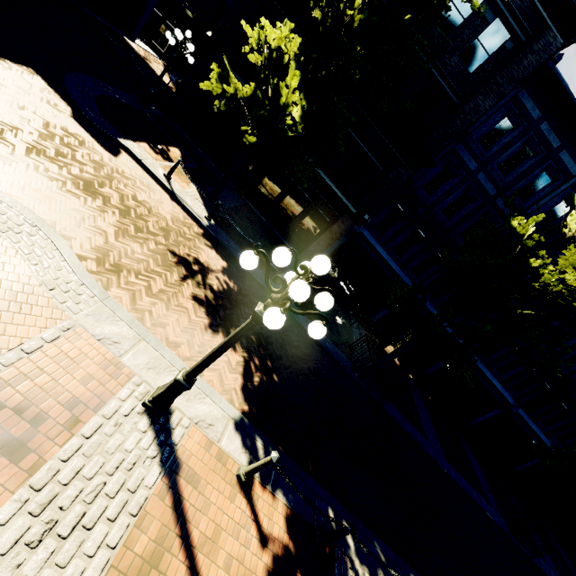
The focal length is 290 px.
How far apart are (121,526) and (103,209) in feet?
21.1

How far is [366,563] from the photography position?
5.89 m

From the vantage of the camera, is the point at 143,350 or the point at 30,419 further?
the point at 143,350

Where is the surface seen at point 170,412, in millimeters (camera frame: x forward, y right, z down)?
(4816, -1964, 2085)

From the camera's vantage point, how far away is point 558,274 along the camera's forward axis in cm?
886

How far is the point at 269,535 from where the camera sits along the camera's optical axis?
188 inches

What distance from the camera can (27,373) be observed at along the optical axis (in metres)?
3.74

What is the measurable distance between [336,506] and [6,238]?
8094 millimetres

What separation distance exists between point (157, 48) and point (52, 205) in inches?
960

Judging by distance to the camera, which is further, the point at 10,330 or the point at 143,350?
the point at 143,350

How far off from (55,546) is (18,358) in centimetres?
221

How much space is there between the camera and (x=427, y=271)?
53.0 feet

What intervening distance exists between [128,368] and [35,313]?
5.03 ft

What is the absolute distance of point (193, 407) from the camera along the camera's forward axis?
205 inches

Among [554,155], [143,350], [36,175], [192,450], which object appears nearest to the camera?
[192,450]

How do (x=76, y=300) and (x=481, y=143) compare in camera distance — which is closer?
(x=76, y=300)

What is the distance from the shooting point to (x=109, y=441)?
3.91 meters

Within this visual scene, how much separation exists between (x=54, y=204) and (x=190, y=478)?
5.93 metres

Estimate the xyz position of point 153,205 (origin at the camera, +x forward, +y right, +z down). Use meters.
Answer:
(8.78, -4.10, -2.51)

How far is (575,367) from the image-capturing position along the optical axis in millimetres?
16797

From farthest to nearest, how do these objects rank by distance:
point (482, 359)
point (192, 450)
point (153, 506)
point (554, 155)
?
point (482, 359)
point (554, 155)
point (192, 450)
point (153, 506)

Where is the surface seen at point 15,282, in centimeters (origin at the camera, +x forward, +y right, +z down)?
(436, -412, -9)

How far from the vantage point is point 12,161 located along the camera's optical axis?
5871 mm
